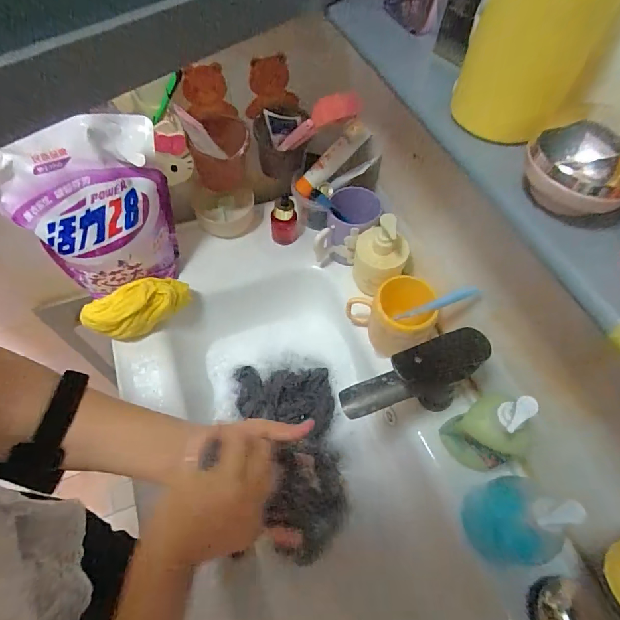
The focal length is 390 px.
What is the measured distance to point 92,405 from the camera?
13.71 inches

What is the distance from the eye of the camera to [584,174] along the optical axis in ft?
0.791

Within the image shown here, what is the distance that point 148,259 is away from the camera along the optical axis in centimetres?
59.7

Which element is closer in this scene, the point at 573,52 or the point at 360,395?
the point at 573,52

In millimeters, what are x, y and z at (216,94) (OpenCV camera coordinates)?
(-146, -336, 610)

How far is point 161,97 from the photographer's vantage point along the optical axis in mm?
568

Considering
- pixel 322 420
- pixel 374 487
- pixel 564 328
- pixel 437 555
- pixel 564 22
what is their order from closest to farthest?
pixel 564 22, pixel 564 328, pixel 437 555, pixel 374 487, pixel 322 420

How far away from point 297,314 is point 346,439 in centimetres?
23.4

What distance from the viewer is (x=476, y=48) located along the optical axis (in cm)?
29.7

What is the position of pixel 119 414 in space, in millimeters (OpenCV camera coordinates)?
(-173, 95, 356)

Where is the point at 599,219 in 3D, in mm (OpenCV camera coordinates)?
(200, -62, 269)

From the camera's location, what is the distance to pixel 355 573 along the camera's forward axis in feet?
1.712

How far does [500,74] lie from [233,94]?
1.541 feet

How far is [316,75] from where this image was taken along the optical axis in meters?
0.569

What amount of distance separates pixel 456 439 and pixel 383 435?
0.375ft

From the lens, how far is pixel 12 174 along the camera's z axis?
0.467 meters

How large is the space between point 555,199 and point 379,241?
0.321 metres

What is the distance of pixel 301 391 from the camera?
652 mm

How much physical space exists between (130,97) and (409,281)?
1.556ft

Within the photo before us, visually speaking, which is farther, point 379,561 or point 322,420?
point 322,420

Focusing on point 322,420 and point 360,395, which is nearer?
point 360,395

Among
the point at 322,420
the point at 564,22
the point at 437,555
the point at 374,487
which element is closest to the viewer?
the point at 564,22

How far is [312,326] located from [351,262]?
0.135 metres
